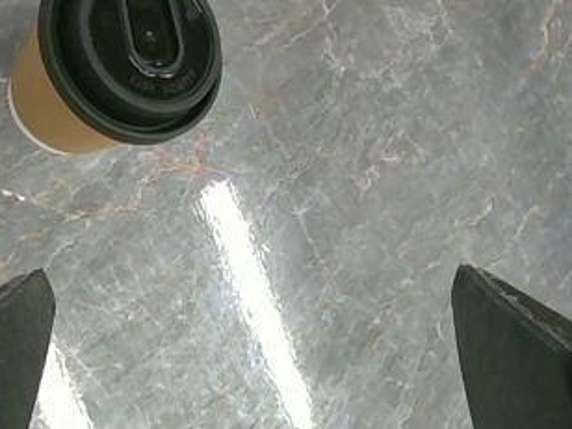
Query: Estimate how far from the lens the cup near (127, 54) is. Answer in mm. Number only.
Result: 304
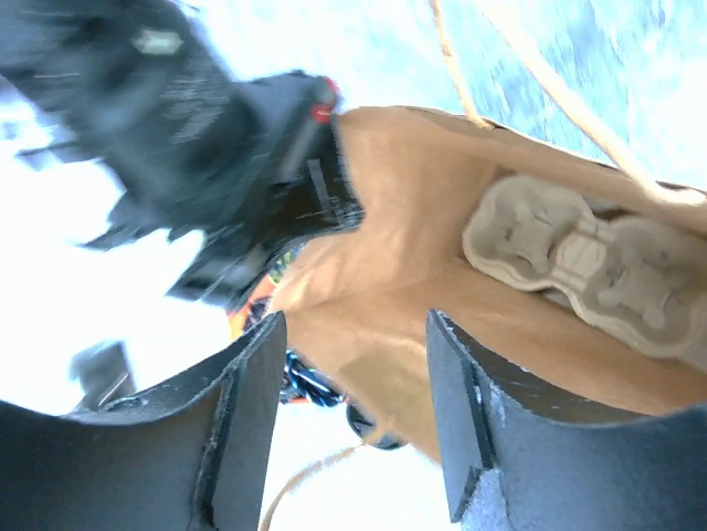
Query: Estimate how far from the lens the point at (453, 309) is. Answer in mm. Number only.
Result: 362
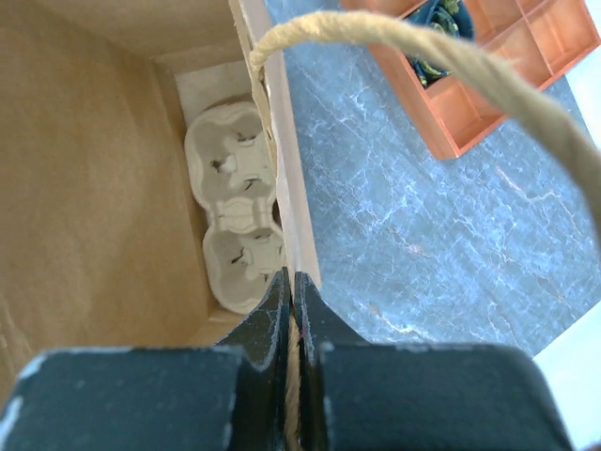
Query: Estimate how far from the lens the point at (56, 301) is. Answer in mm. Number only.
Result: 209
